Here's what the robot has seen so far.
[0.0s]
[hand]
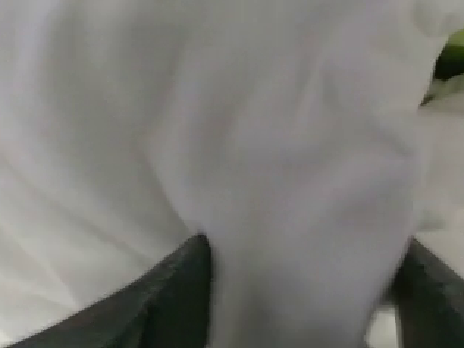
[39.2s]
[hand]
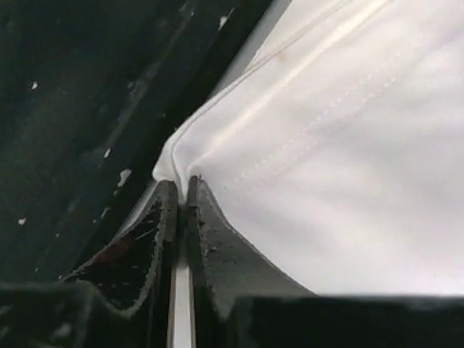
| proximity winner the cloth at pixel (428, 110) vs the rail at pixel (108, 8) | The rail. |
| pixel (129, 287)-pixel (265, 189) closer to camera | Pixel (129, 287). |
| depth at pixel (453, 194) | 17.3 cm. |
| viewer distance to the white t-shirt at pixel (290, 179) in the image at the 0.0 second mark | 12.7 cm. |
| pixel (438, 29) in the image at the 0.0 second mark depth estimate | 12.1 cm. |
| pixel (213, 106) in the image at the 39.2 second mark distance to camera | 14.3 cm. |
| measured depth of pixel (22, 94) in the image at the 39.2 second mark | 13.0 cm. |
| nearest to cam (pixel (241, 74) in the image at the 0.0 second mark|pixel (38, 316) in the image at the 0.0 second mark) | Pixel (241, 74) in the image at the 0.0 second mark. |
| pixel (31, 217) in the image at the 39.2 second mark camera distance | 14.5 cm. |
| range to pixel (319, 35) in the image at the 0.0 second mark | 12.0 cm. |
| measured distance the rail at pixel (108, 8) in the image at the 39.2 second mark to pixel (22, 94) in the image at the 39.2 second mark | 3.3 cm. |
